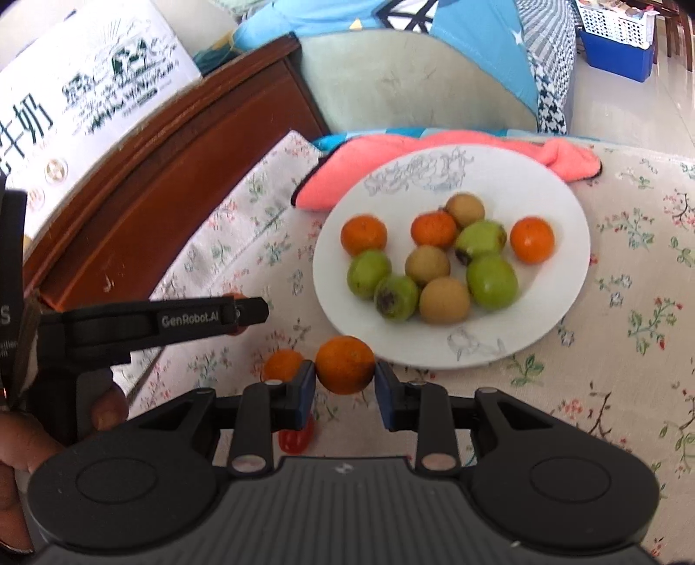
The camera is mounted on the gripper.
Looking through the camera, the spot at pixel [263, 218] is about 0.36 metres away.
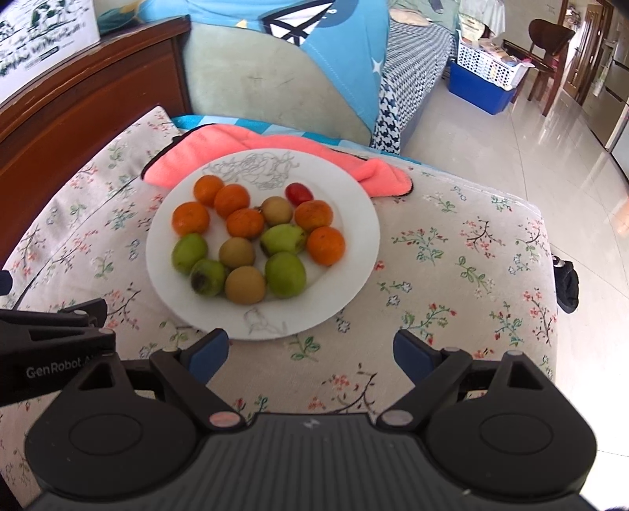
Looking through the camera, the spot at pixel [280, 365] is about 0.19 metres away.
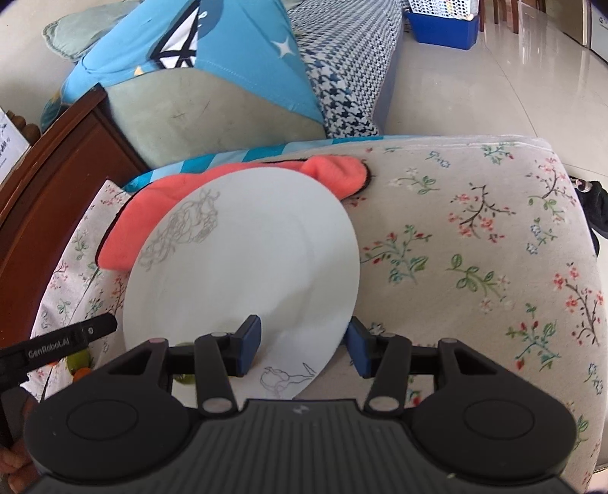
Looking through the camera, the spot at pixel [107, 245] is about 0.26 metres away.
